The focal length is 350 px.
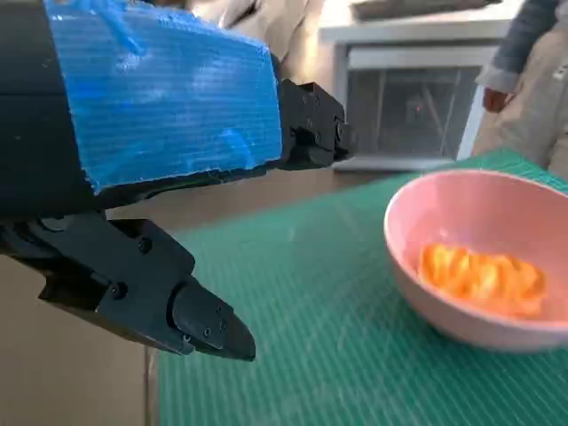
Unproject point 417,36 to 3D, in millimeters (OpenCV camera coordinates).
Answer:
(347, -460, 890)

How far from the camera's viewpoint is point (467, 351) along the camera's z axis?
31.9 centimetres

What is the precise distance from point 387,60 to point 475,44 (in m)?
0.23

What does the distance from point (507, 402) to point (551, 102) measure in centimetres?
59.0

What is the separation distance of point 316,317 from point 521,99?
629 mm

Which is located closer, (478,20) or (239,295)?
(239,295)

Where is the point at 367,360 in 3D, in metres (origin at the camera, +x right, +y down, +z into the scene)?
(0.078, 0.134, 0.319)

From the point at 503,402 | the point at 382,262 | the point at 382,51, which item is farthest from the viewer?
the point at 382,51

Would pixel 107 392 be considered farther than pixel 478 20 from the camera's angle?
No

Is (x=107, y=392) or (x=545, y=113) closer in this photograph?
(x=107, y=392)

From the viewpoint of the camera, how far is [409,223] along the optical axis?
14.35 inches

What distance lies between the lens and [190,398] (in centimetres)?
30.3

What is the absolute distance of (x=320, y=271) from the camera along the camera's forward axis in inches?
15.81

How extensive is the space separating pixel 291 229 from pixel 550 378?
298 mm

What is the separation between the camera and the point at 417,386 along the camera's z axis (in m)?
0.30

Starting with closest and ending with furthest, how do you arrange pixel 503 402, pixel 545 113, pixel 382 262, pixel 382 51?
pixel 503 402, pixel 382 262, pixel 545 113, pixel 382 51

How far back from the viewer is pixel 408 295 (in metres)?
0.30

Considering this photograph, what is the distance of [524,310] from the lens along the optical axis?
0.976 ft

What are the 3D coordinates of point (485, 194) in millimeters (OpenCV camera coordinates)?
(222, -22, 378)

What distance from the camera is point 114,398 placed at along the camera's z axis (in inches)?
12.28

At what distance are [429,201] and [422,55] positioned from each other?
75.4 cm

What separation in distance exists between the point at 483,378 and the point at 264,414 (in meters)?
0.19

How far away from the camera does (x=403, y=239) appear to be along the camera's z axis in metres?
0.35
